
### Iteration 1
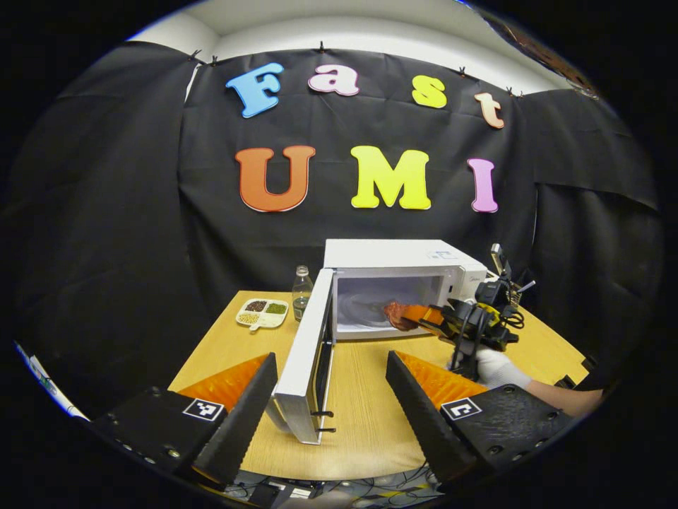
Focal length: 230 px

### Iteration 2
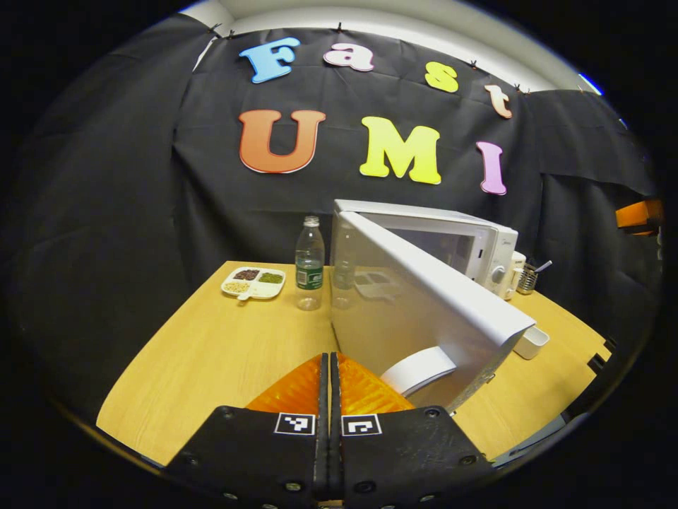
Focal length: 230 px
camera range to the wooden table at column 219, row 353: 29 cm.
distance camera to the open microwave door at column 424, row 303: 13 cm.
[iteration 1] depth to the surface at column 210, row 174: 71 cm.
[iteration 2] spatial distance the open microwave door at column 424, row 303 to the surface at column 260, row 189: 69 cm.
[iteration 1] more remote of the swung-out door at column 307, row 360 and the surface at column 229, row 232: The surface at column 229, row 232.
